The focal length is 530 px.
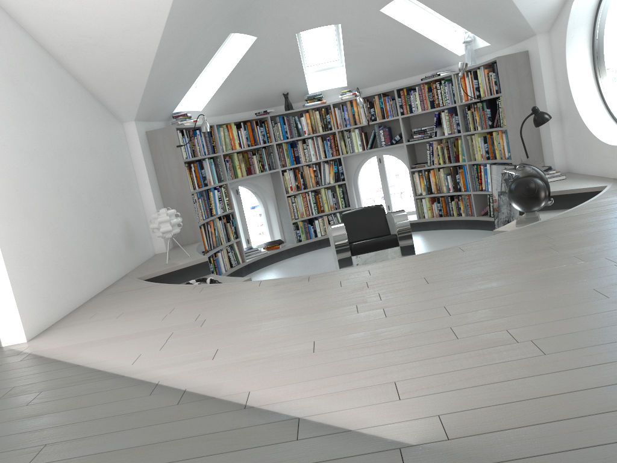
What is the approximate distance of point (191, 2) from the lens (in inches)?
174

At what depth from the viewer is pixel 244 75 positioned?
695 cm

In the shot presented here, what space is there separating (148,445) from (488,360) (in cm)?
120

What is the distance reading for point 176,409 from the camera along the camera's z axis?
6.57 ft

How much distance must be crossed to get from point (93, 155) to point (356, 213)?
9.31 feet

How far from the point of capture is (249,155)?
7405 mm

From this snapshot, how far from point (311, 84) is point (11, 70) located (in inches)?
183

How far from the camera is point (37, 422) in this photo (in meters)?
2.14

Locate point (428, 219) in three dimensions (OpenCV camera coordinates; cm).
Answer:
(169, 5, 755)

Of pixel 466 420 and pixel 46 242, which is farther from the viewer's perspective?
pixel 46 242

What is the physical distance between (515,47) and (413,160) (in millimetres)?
2105

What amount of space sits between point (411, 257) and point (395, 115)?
14.3 feet

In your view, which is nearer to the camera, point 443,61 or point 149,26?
point 149,26

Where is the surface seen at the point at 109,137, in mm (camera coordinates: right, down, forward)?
(-1988, -775, 5331)

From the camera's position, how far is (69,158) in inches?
174

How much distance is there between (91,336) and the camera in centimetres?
321

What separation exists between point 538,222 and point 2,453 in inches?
133

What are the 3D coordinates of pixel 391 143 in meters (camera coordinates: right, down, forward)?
(1.18, -1.03, 7.62)

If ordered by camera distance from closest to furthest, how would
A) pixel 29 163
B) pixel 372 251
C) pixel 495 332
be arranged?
pixel 495 332
pixel 29 163
pixel 372 251

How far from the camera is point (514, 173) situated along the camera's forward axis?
446 centimetres

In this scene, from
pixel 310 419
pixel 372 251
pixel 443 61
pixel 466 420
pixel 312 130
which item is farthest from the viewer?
pixel 312 130

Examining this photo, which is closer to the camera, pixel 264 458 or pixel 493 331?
pixel 264 458

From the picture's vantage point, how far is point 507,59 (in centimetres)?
583
